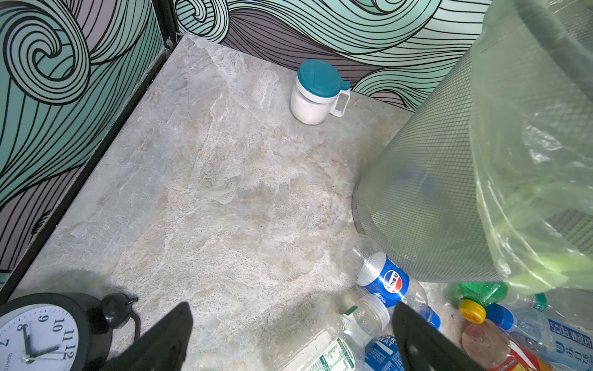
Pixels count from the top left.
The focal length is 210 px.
Query: After exchanging the positions of the white jar and the clock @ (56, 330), would the camera see the clock as the nearer of the two?
Result: no
Query: If a waterline drawn on the image rose steadily from its bottom edge, which of the clock or the white jar would it reach first?
Result: the clock
Query: If a grasp were aimed at the exact centre of this view, on which side of the clock would the gripper close, right or left?
Result: right
Query: Cutting a taut straight cable from the camera to each object, which object, the white jar or the clock, gets the longer cable?
Result: the white jar
Query: The clock is not as close as the white jar to which side edge of the photo, right or left?
Result: right
Query: Measuring the white jar's sideways offset from the gripper along the camera's right-to-left axis, is it negative or positive?
Result: negative
